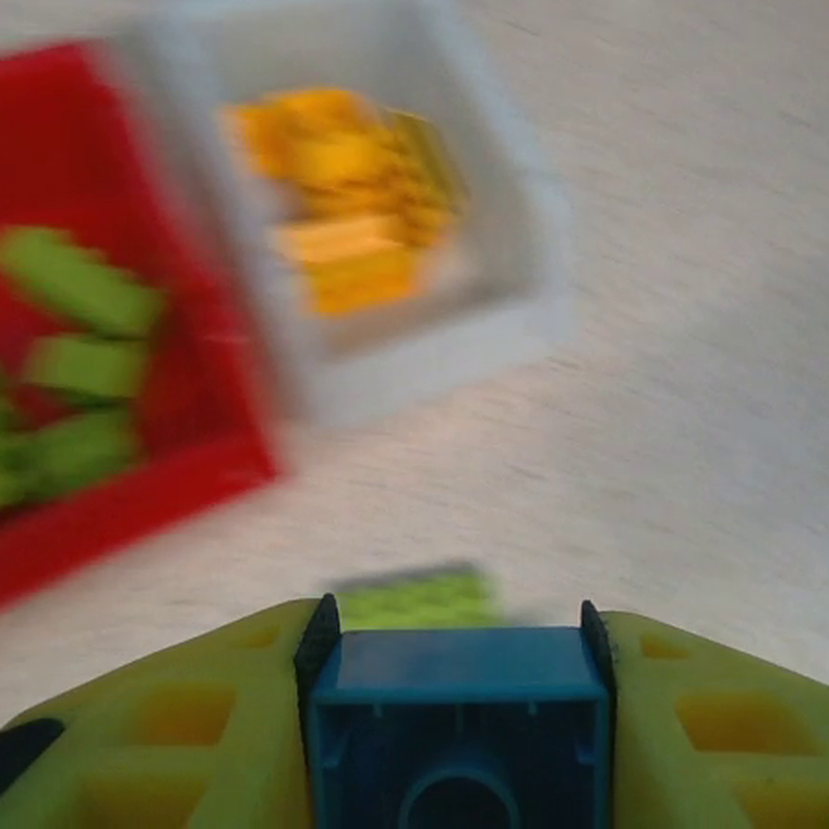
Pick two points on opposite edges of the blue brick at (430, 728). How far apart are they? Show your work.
Physical size ≈ 2.7 cm
Edges: (307, 728), (610, 728)
Size in the image = 610 - 307 = 303 px
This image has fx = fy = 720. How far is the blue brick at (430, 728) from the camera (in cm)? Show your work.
Distance from the camera = focal length · physical size / size in the image = 720 · 2.7 / 303 = 6.4 cm
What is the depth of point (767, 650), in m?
0.310
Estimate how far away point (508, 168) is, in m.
0.289
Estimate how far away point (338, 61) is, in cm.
33.2
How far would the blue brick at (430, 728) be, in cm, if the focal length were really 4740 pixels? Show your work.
Distance from the camera = focal length · physical size / size in the image = 4740 · 2.7 / 303 = 42.2 cm
